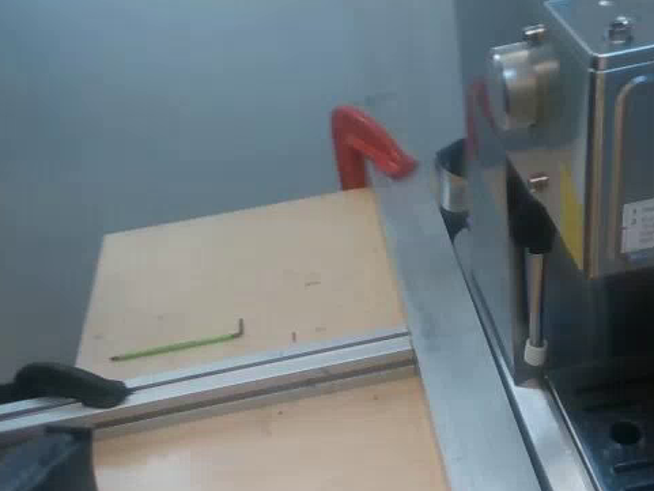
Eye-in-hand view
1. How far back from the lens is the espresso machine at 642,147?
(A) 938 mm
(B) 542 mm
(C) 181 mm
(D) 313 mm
D
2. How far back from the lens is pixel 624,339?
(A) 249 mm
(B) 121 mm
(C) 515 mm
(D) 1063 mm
C
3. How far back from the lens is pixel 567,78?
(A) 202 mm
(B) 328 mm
B
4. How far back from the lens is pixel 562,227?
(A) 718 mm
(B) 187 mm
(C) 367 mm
C
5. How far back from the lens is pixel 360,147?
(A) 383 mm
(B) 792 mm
B
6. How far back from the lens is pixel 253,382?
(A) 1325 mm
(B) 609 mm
B
